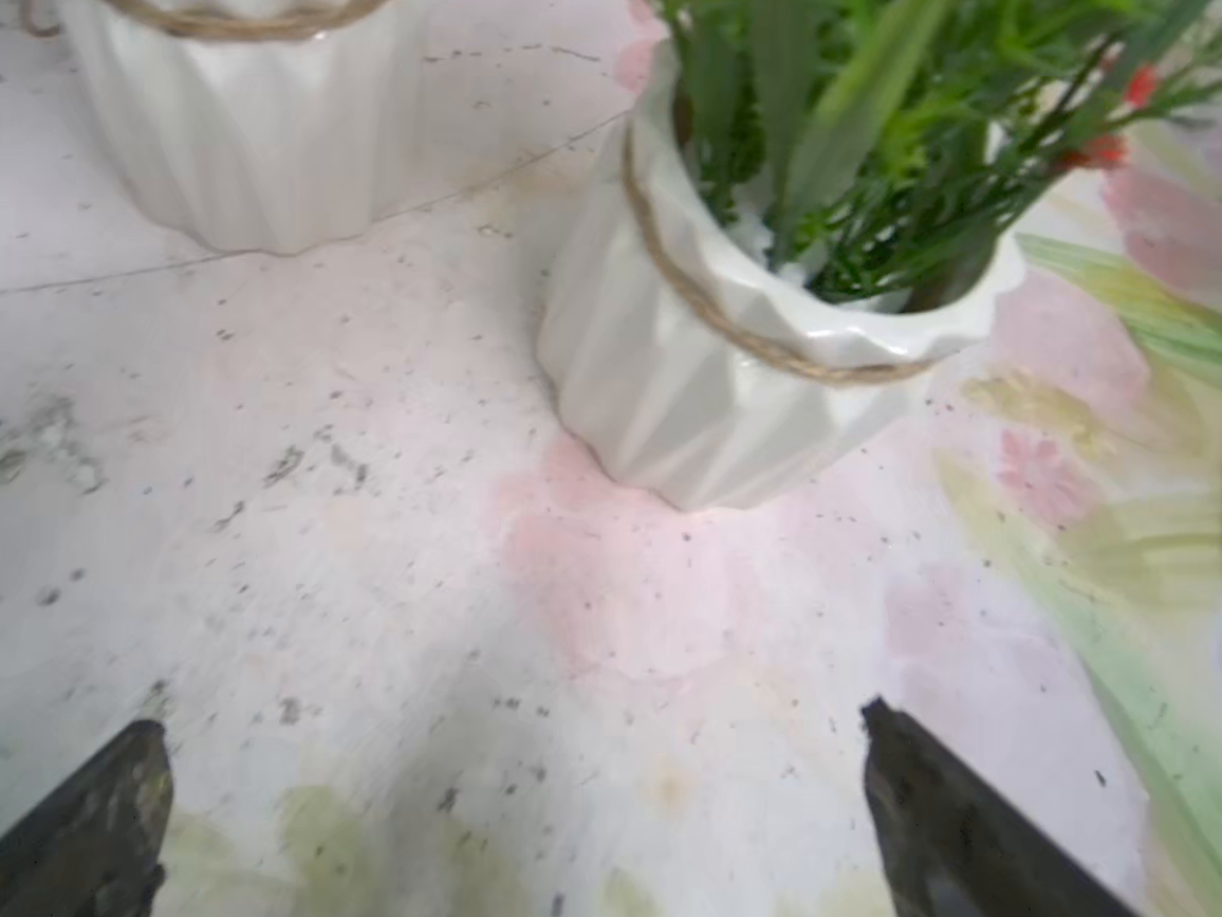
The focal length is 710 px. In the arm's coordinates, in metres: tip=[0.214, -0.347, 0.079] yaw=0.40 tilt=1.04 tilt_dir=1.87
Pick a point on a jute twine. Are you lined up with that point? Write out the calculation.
Jute twine: pixel (205, 25)
Going straight down, the gripper lands at: (469, 787)
Error right in the picture: about -0.066 m
Error up in the picture: about 0.122 m
Picture right, in the arm's axes = (cos(yaw), sin(yaw)) = (cos(0.40), sin(0.40)) = (0.921, 0.389)
Picture up, in the arm's axes = (-sin(yaw), cos(yaw)) = (-0.389, 0.921)
Move = error right * picture right + error up * picture up = -0.066 * (0.921, 0.389) + 0.122 * (-0.389, 0.921) = (-0.108, 0.087) m
Target = tip + move = (0.214, -0.347) + (-0.108, 0.087) = (0.106, -0.260) m
Distance to move = sqrt((-0.108)^2 + 0.087^2) = 0.139 m
Lined up (within 0.02 m)? 0.139 >= 0.02, so no
